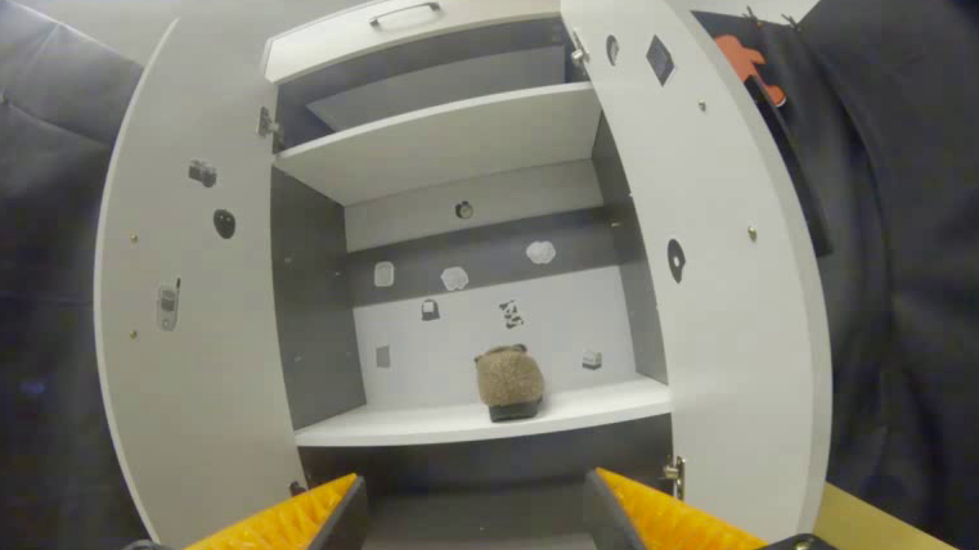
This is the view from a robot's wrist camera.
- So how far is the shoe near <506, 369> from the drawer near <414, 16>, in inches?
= 25
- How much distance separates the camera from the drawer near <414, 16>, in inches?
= 20
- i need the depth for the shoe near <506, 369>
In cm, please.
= 44
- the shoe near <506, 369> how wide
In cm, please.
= 7
